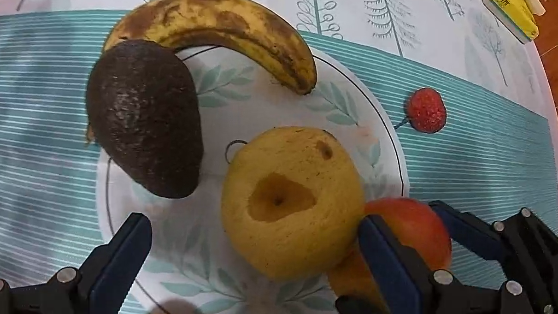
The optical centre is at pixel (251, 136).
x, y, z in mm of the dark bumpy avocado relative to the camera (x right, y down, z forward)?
(-45, -9, 115)
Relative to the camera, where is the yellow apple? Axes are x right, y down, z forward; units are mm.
(17, 25, 113)
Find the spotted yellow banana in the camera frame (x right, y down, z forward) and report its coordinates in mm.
(-21, -66, 161)
